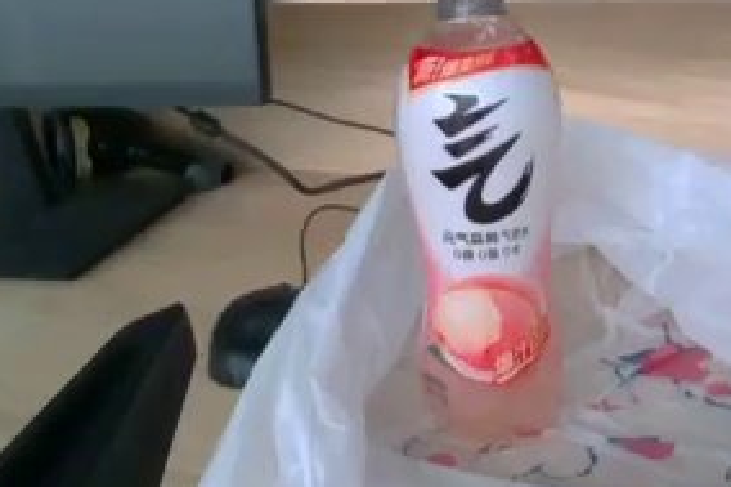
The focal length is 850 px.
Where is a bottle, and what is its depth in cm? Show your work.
Pixel: (477, 117)
Edge pixels: (407, 190), (554, 190)
Span in the image = 554 - 407 = 147 px
Real span ≈ 5.9 cm
Depth = focal length × real span / span in the image = 850 × 5.9 / 147 = 34.1 cm
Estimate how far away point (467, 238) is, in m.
0.340
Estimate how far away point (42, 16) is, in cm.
58.4
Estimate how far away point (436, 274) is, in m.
0.358
